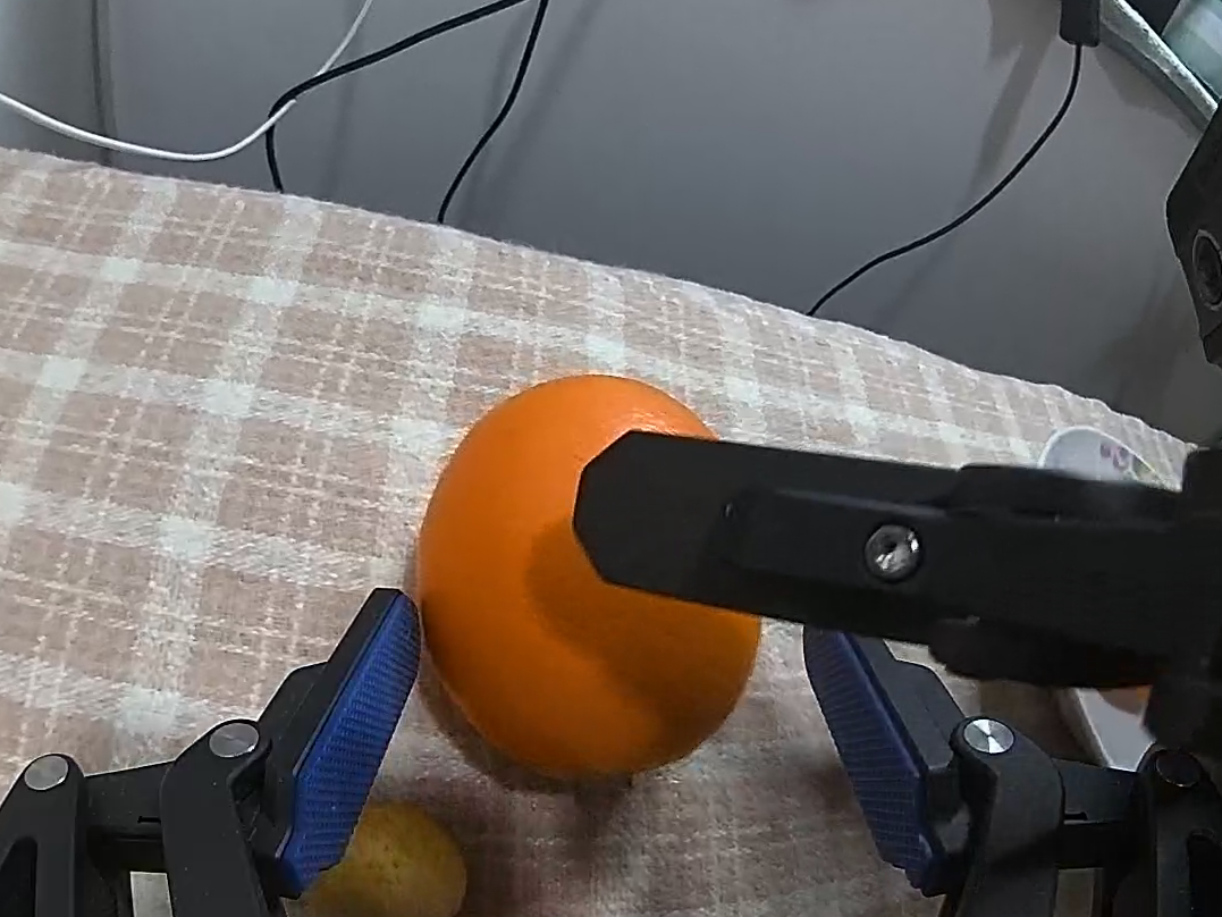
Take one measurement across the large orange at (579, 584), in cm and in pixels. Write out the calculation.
Physical size ≈ 6.5 cm
Edge pixels: (530, 388), (626, 771)
Size in the image = √((626 − 530)² + (771 − 388)²) = 395 px
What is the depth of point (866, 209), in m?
0.408
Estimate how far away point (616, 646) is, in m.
0.097
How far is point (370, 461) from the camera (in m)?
0.156
